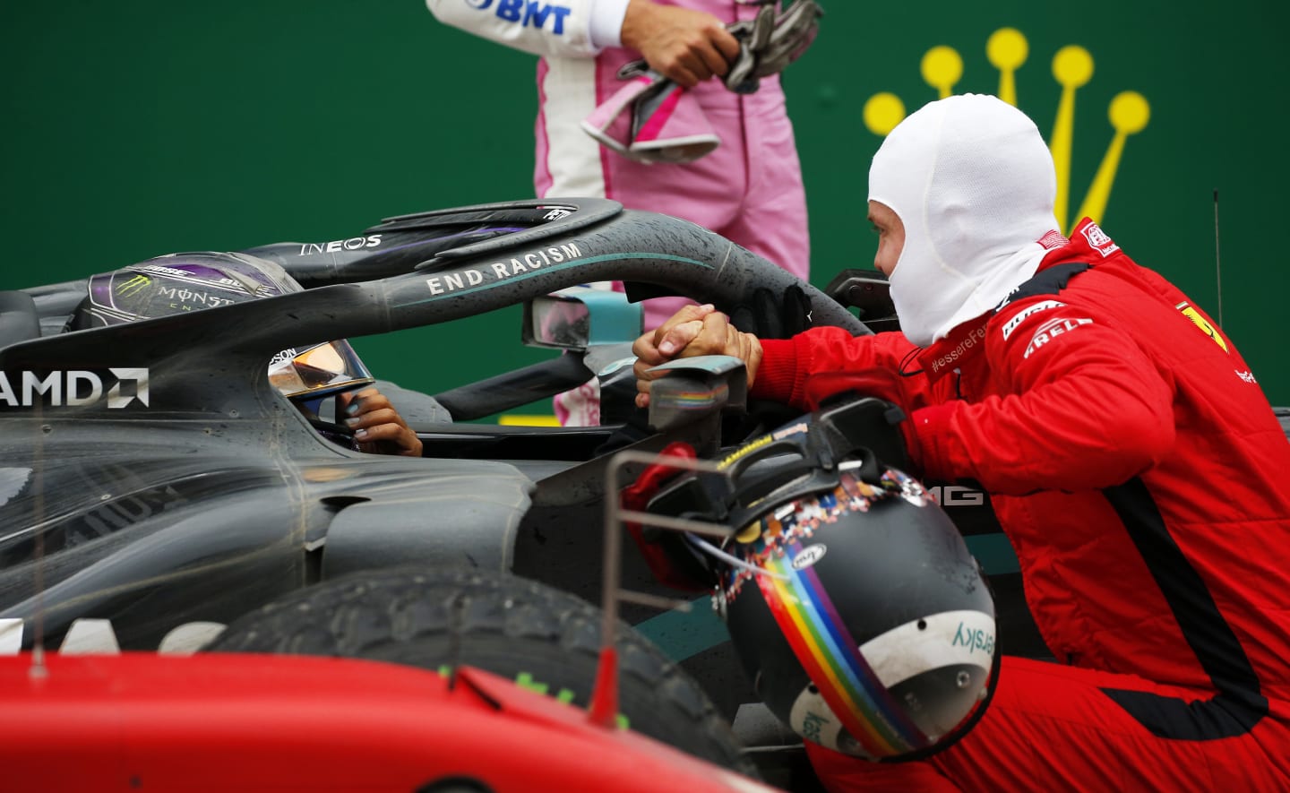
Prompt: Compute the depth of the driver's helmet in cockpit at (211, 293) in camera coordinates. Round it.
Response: It's 218 cm away.

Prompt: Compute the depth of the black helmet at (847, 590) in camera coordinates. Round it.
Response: It's 185 cm away.

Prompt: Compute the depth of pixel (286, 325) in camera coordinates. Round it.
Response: It's 204 cm away.

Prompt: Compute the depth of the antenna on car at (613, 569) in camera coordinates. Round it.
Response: It's 143 cm away.

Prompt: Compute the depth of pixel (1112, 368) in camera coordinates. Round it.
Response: It's 195 cm away.

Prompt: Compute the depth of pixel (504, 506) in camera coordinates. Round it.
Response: It's 196 cm away.

